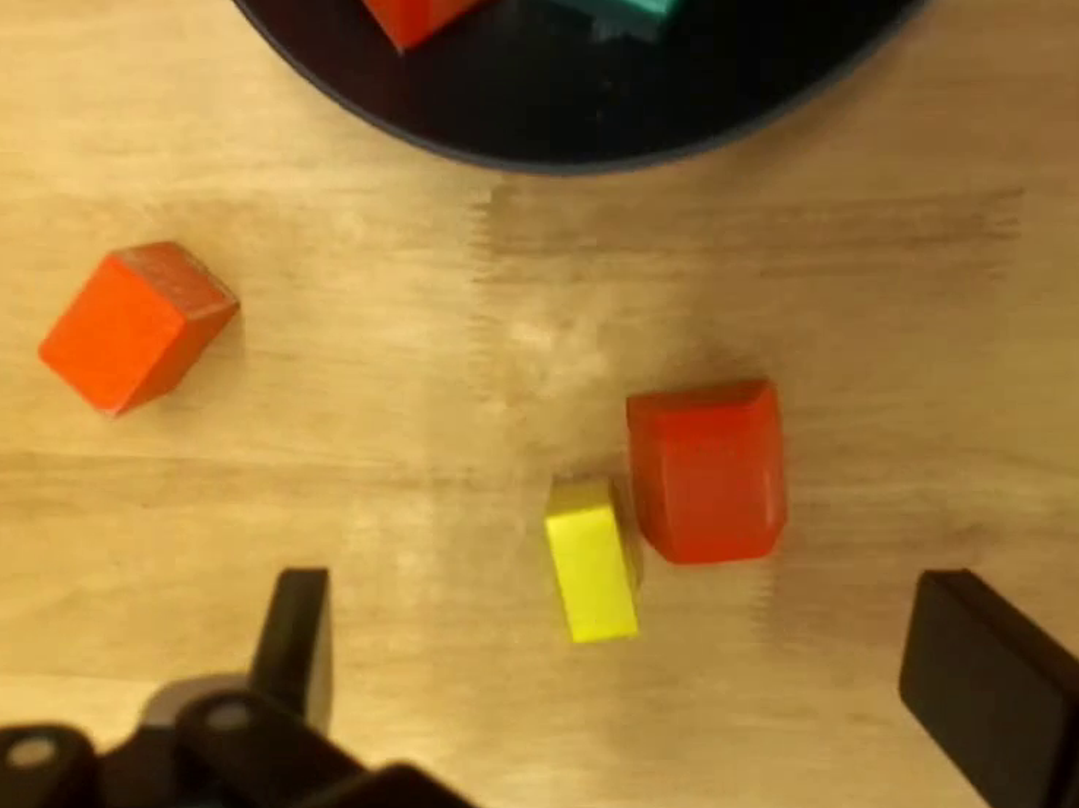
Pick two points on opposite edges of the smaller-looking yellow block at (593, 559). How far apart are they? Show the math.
Actual span ≈ 1.8 cm
Opposite edges: (556, 568), (626, 553)
Span in the image = √((626 - 556)² + (568 - 553)²) = 72 px
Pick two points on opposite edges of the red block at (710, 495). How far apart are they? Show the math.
Actual span ≈ 4.4 cm
Opposite edges: (700, 389), (717, 562)
Span in the image = √((717 - 700)² + (562 - 389)²) = 174 px
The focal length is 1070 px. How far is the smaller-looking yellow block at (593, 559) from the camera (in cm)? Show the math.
Distance from the camera = focal length · actual span / span in the image = 1070 · 1.8 / 72 = 26.8 cm
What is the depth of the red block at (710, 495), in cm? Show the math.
Distance from the camera = focal length · actual span / span in the image = 1070 · 4.4 / 174 = 27.1 cm
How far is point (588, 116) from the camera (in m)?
0.241
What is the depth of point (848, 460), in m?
0.292
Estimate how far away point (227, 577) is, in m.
0.336
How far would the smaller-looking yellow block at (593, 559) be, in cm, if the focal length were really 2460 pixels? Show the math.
Distance from the camera = focal length · actual span / span in the image = 2460 · 1.8 / 72 = 61.5 cm
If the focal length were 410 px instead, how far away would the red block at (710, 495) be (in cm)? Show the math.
Distance from the camera = focal length · actual span / span in the image = 410 · 4.4 / 174 = 10.4 cm
